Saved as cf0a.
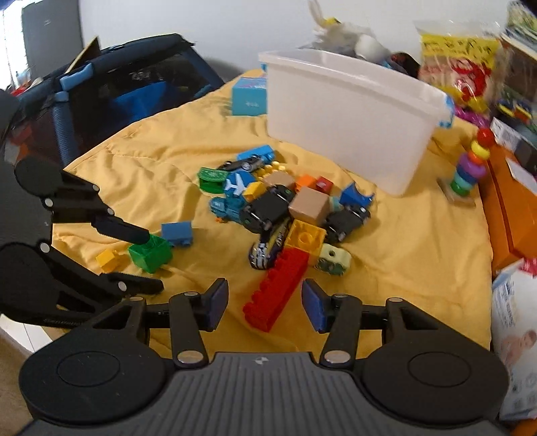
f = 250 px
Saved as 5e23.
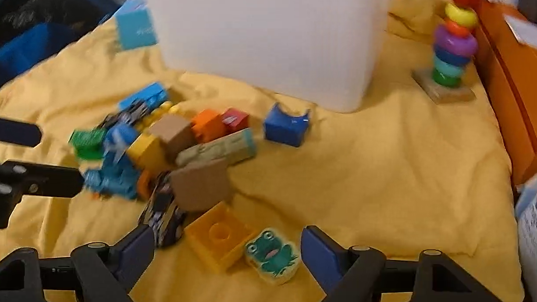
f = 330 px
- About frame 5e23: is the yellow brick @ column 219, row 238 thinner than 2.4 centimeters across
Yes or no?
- no
